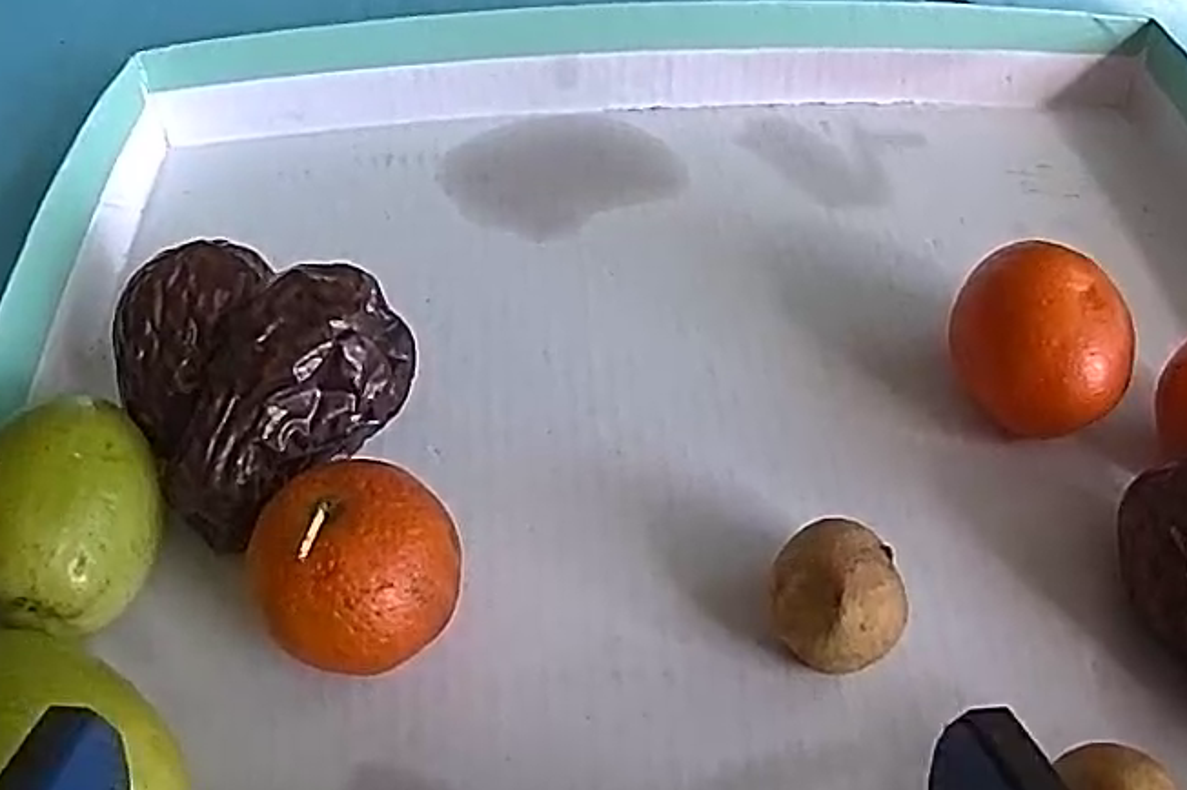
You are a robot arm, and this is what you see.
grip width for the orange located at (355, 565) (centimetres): 3.5
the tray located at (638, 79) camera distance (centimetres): 28.9
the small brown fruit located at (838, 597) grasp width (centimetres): 2.3
